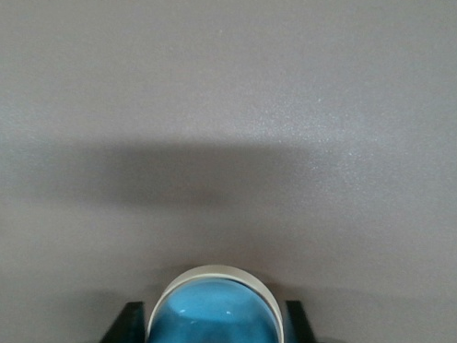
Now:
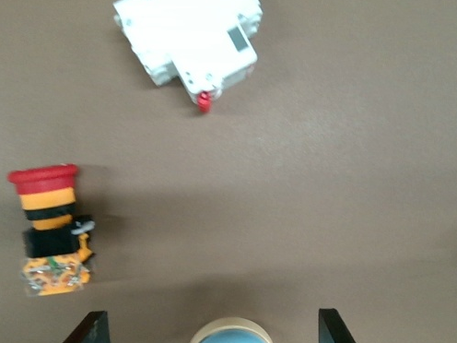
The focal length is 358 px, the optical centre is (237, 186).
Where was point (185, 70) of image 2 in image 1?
out of view
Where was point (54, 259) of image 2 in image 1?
out of view
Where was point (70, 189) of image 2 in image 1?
out of view
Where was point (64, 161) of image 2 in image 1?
out of view
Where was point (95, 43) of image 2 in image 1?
out of view
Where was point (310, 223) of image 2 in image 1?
out of view
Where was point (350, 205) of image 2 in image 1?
out of view
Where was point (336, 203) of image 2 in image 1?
out of view
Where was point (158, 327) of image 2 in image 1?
out of view
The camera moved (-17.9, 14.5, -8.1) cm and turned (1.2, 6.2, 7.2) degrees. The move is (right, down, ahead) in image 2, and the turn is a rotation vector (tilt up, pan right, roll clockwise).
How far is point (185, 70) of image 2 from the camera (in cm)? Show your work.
Same point in image 1: out of view, so can't triangulate
Depth ≈ 20.4 cm
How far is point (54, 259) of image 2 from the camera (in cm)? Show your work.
Same point in image 1: out of view, so can't triangulate
Depth ≈ 21.2 cm
